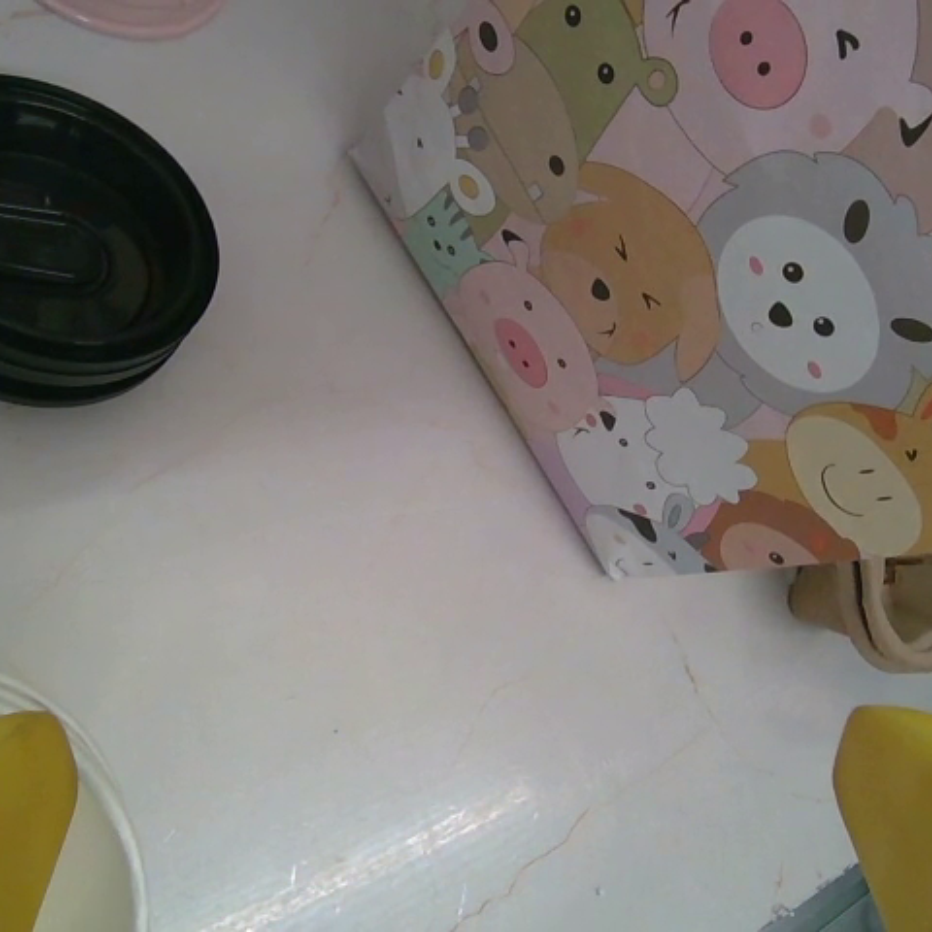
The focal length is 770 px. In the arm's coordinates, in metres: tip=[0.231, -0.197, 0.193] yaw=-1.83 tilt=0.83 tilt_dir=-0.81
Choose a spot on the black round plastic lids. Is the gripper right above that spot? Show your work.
Black round plastic lids: at (32, 233)
Spot straight below the gripper: (182, 686)
Offset right in the picture ≈ -0.057 m
Offset up in the picture ≈ 0.129 m
Picture right, in the arm's axes = (cos(yaw), sin(yaw)) = (cos(-1.83), sin(-1.83)) = (-0.256, -0.967)
Picture up, in the arm's axes = (-sin(yaw), cos(yaw)) = (0.967, -0.256)
Move = offset right × picture right + offset up × picture up = -0.057 × (-0.256, -0.967) + 0.129 × (0.967, -0.256) = (0.139, 0.022) m
New position = tip + move = (0.231, -0.197) + (0.139, 0.022) = (0.370, -0.175) m
Length of the move = √(0.139² + 0.022²) = 0.141 m
Lined up (within 0.02 m)? 0.141 ≥ 0.02, so no
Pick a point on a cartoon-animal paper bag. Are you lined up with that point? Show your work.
Cartoon-animal paper bag: at (731, 331)
Spot straight below the gripper: (182, 686)
Offset right in the picture ≈ 0.120 m
Offset up in the picture ≈ 0.097 m
Picture right, in the arm's axes = (cos(yaw), sin(yaw)) = (cos(-1.83), sin(-1.83)) = (-0.256, -0.967)
Picture up, in the arm's axes = (-sin(yaw), cos(yaw)) = (0.967, -0.256)
Move = offset right × picture right + offset up × picture up = 0.120 × (-0.256, -0.967) + 0.097 × (0.967, -0.256) = (0.063, -0.141) m
New position = tip + move = (0.231, -0.197) + (0.063, -0.141) = (0.294, -0.338) m
Length of the move = √(0.063² + (-0.141)²) = 0.154 m
Lined up (within 0.02 m)? 0.154 ≥ 0.02, so no
